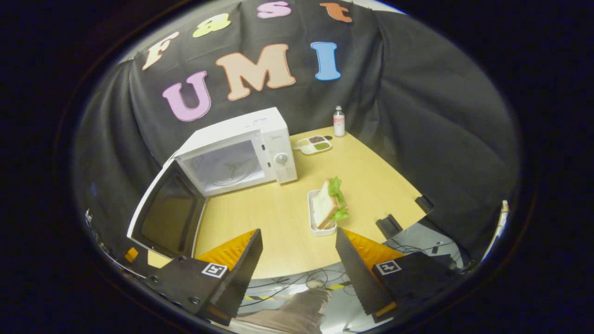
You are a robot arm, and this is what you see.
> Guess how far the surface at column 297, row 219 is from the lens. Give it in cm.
Its depth is about 44.0 centimetres.
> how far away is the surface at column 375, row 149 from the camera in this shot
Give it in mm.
About 1064 millimetres from the camera.
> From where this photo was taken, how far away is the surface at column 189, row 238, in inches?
13.4 inches from the camera.
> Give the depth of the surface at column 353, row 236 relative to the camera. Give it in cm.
Looks like 11.5 centimetres.
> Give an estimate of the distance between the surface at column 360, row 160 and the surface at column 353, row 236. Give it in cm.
~55.5 centimetres
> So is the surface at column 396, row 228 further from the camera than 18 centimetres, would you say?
Yes.
